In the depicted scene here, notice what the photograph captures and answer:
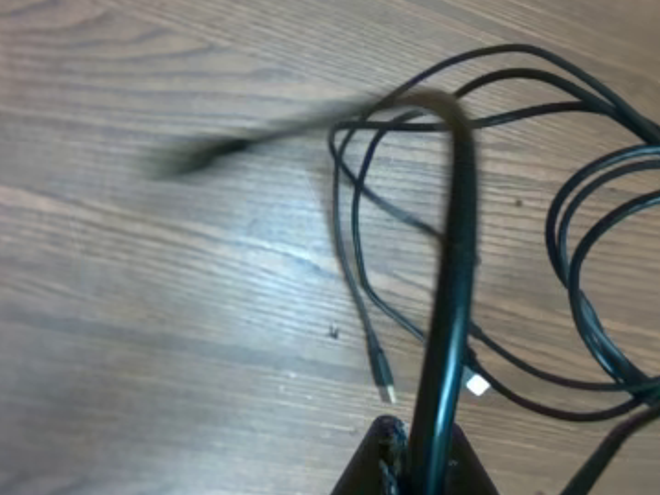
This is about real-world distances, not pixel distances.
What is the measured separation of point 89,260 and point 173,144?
3.48 inches

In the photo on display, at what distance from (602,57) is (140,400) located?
0.442m

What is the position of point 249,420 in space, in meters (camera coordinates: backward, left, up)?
(-0.407, 0.051, -0.113)

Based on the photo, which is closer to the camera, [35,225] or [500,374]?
[35,225]

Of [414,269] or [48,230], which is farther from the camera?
[414,269]

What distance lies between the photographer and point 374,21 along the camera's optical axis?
1.440ft

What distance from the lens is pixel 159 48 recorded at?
406mm

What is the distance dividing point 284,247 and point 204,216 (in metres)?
0.055

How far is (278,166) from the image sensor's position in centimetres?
41.9

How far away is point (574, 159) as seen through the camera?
471mm

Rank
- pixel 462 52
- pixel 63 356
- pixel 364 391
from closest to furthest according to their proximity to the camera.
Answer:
pixel 63 356 < pixel 364 391 < pixel 462 52

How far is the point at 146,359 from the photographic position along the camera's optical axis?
1.298 feet

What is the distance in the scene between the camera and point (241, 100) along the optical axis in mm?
416

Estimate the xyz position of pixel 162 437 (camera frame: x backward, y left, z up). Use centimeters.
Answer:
(-39.6, 10.2, -11.8)

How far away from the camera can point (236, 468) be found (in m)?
0.404

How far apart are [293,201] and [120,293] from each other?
0.402 ft

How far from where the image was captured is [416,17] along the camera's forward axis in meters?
0.447

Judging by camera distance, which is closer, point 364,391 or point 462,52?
point 364,391

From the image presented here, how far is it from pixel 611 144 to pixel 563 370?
19.6 cm

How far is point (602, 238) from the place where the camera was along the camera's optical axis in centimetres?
47.3

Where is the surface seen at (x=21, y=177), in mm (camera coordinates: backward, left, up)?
(-387, 181, 42)

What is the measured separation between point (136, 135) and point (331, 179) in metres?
0.128

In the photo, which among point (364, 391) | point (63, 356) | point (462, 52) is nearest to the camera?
point (63, 356)
